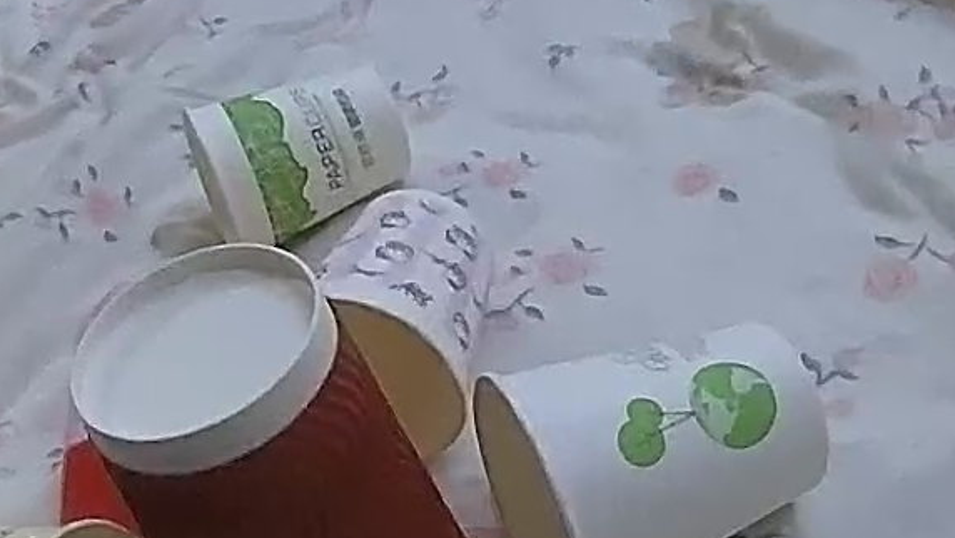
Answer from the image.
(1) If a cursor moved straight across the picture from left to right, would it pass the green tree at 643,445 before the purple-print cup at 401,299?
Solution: no
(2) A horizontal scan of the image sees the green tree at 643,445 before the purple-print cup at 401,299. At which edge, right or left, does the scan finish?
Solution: left
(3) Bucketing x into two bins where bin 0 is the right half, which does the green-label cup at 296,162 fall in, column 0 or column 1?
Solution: column 1
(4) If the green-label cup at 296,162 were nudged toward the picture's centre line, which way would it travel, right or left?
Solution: right
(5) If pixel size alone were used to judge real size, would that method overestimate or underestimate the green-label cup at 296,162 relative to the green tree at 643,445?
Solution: underestimate
